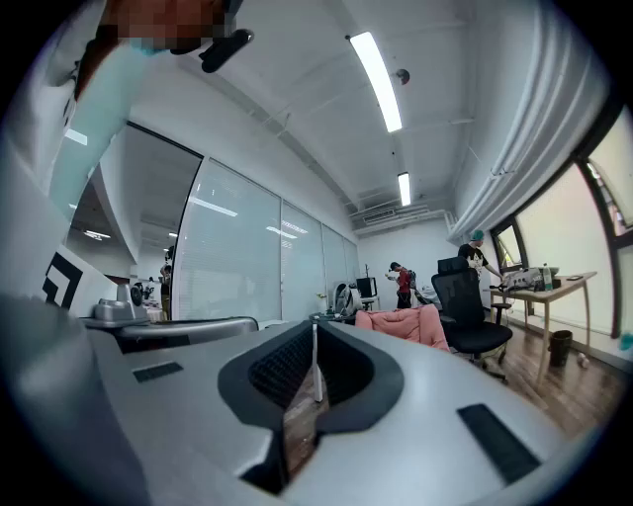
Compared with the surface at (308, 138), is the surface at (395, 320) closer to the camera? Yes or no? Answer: Yes.
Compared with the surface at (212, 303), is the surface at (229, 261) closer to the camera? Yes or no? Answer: No.
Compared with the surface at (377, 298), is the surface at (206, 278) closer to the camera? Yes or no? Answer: Yes.
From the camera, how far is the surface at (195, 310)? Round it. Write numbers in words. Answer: Thirty-six inches.
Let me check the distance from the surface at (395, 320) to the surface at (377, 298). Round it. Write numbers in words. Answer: One hundred inches.
